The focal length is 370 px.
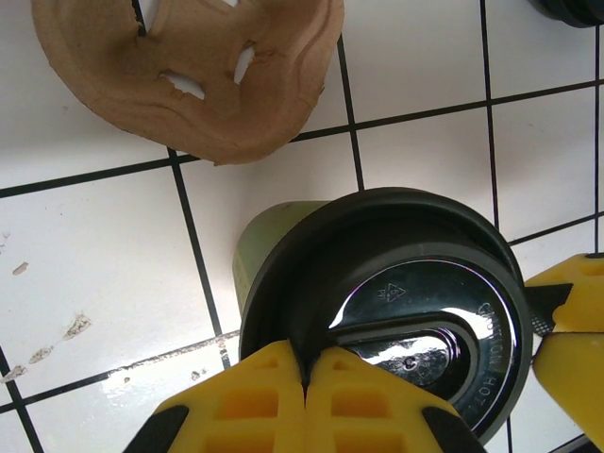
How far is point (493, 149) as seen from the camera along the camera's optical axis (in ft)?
0.815

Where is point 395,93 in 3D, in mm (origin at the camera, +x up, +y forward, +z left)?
(79, 219, -56)

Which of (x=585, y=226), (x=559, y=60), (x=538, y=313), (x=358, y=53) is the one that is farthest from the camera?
(x=585, y=226)

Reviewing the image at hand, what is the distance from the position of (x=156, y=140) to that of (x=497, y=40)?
221 millimetres

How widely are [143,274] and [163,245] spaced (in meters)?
0.018

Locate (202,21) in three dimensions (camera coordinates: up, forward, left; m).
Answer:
(0.099, 0.176, 0.047)

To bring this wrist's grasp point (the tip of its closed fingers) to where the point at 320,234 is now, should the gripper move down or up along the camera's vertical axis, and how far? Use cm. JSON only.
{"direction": "up", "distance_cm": 3.3}

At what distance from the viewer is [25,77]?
0.161 metres

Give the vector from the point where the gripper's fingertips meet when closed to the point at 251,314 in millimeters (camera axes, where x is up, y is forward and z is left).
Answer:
(12, 4, 14)

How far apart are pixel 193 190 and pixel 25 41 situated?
9.3 cm

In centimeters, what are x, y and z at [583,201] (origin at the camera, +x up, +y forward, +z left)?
(2.1, 28.4, -21.8)

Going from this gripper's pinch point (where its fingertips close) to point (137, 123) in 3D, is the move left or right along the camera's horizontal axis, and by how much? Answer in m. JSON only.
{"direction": "left", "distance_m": 0.062}

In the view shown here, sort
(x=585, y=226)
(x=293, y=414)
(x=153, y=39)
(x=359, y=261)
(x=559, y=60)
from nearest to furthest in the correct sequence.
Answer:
(x=293, y=414), (x=359, y=261), (x=153, y=39), (x=559, y=60), (x=585, y=226)

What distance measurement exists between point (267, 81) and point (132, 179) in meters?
0.081

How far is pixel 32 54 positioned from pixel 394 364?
19.0 centimetres

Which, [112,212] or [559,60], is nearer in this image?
[112,212]

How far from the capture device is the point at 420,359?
0.101m

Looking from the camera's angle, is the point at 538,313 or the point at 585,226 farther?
the point at 585,226

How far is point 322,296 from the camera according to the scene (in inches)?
3.33

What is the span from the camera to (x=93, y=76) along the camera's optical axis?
135 millimetres

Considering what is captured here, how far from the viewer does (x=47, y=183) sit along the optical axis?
0.558 feet

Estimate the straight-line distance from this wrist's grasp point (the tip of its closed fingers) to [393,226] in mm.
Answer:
41

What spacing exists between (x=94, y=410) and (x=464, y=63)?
291 millimetres

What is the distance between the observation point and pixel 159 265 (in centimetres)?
19.2

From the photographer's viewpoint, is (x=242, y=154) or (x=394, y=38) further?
(x=394, y=38)

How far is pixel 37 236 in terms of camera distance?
0.172 metres

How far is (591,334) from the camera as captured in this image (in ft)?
0.335
